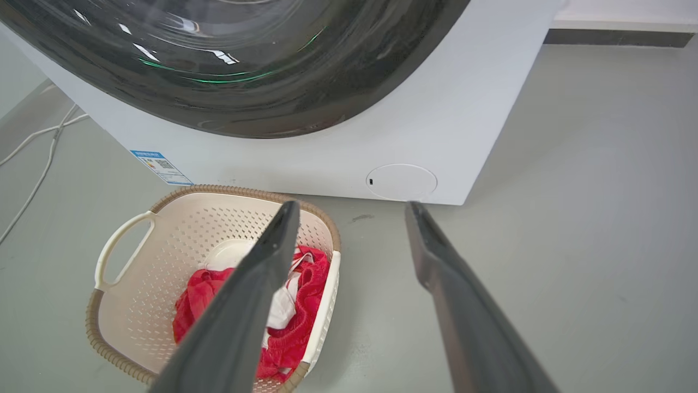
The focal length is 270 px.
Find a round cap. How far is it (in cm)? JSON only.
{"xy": [401, 182], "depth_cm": 45.1}
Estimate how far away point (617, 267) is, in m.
0.419
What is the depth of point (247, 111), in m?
0.319
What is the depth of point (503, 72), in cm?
26.5
